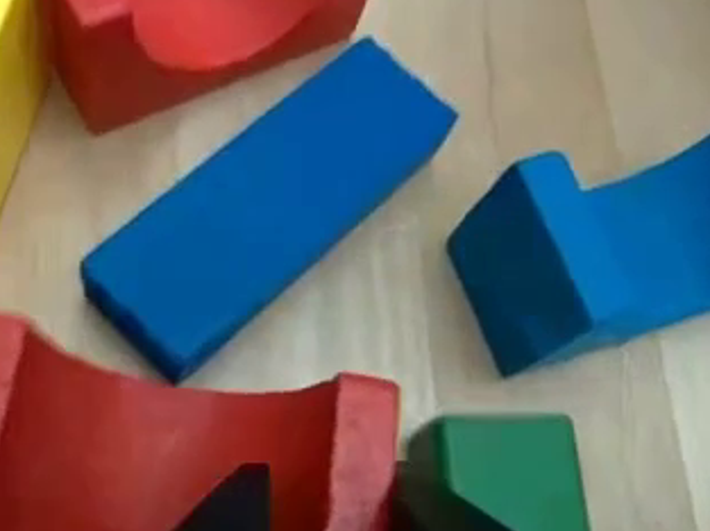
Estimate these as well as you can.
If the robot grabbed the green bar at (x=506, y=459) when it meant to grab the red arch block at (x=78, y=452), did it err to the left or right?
Right
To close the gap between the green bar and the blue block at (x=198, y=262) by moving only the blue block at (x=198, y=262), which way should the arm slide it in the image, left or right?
Right
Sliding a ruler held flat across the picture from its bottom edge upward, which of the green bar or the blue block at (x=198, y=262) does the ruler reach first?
The green bar
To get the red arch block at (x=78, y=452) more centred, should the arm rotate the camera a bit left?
Yes
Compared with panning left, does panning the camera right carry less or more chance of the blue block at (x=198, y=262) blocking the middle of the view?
Less
